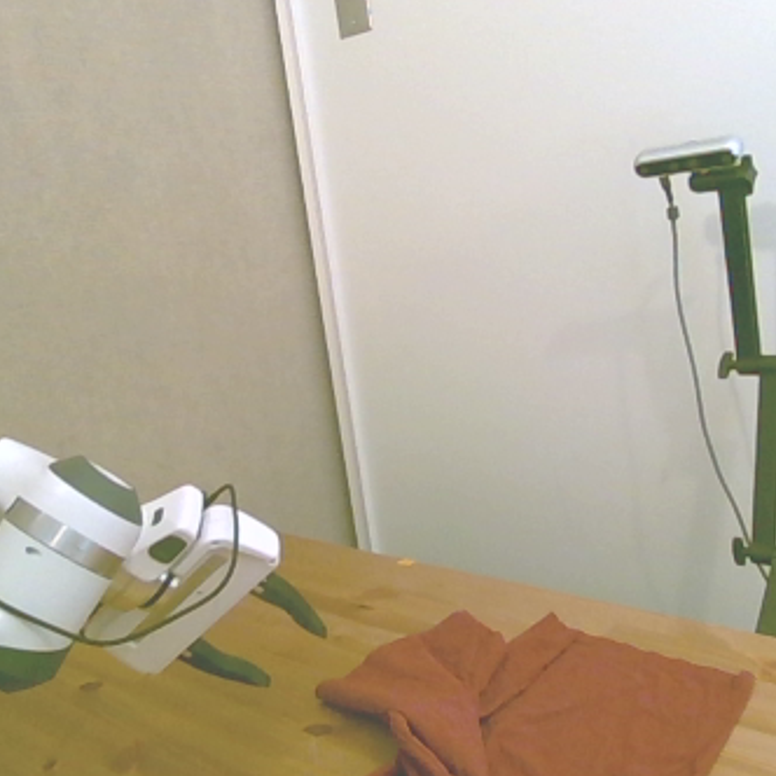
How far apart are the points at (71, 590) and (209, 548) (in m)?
0.147
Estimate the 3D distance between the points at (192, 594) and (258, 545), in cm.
8.3
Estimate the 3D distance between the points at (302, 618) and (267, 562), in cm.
8.3
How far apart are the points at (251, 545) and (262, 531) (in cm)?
2.6
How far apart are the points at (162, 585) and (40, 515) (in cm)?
16.9
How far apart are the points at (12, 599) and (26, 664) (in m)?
0.049
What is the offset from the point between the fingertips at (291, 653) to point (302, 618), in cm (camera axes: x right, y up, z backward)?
1.6, 4.3, 3.9
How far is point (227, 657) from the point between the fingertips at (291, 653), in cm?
6.2
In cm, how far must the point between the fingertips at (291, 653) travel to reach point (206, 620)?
10.2
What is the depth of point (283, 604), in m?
0.866
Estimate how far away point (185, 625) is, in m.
0.861
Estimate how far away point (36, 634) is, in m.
0.673
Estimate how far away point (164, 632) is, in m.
0.864
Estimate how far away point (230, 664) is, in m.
0.903
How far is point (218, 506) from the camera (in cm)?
83.0
